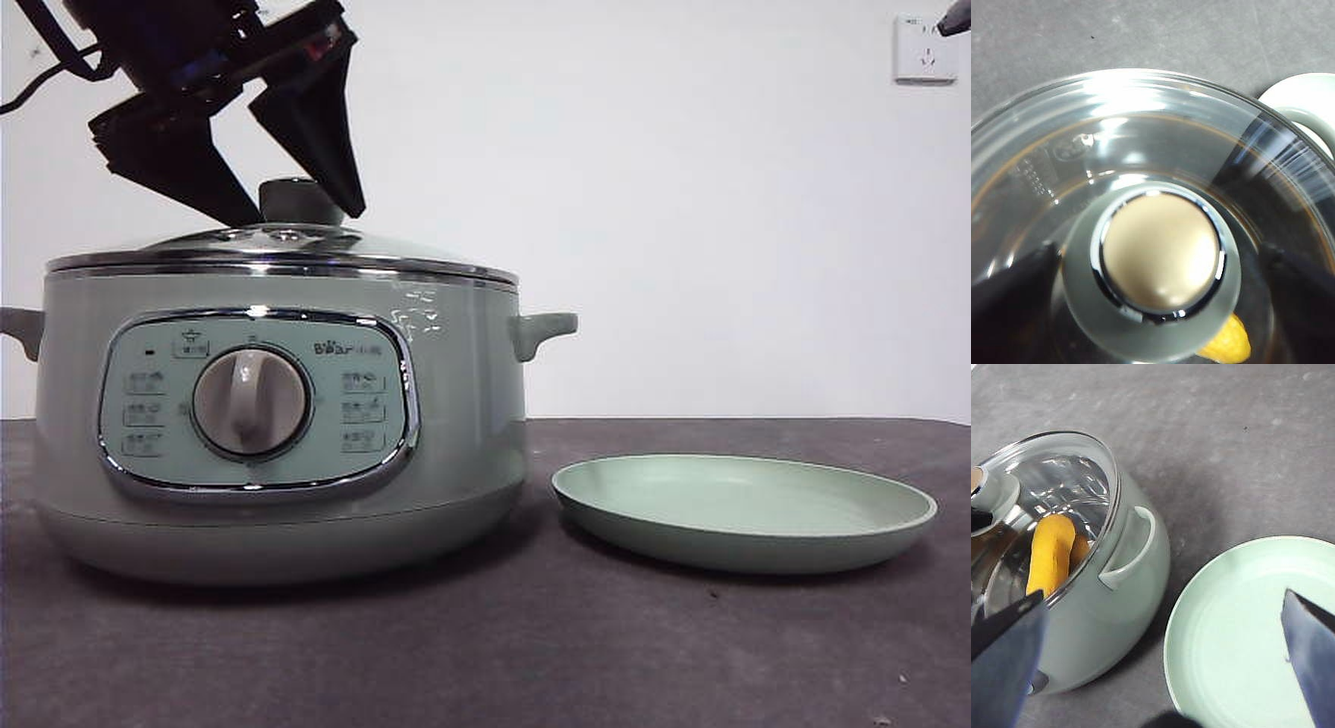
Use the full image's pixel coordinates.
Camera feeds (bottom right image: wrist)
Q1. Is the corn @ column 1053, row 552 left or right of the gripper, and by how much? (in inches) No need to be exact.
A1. 5in to the left

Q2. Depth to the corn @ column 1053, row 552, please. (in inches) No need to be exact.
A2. ~18in

